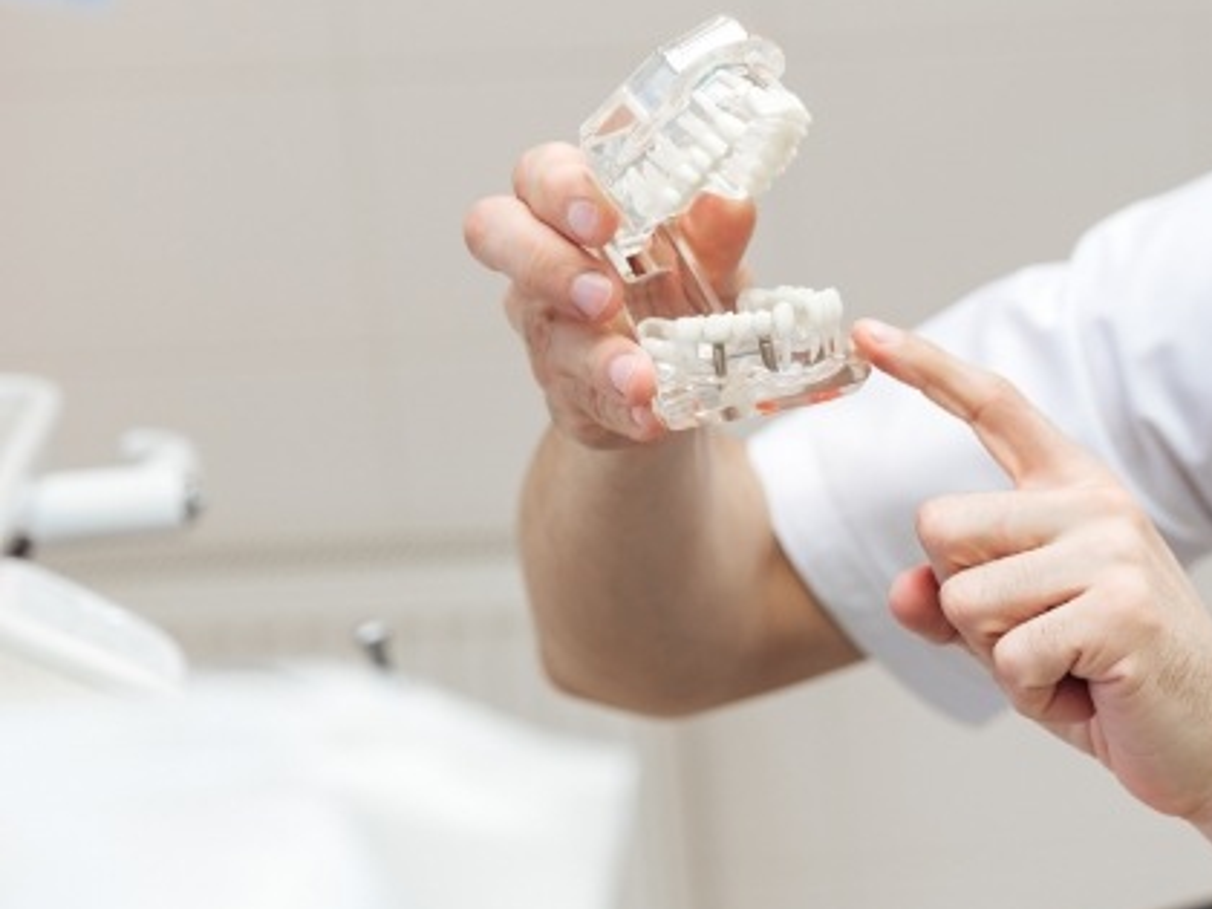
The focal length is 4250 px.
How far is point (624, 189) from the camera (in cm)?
139.9
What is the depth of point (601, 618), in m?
1.67
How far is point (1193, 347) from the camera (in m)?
1.67
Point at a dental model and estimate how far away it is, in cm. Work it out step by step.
Position in the image: (659, 177)
Opposite edges: (676, 41), (748, 416)
Apparent size = sqrt((748 - 676)^2 + (416 - 41)^2) = 382 px
Real size ≈ 12.5 cm
Distance = focal length * real size / apparent size = 4250 * 12.5 / 382 = 139.1 cm
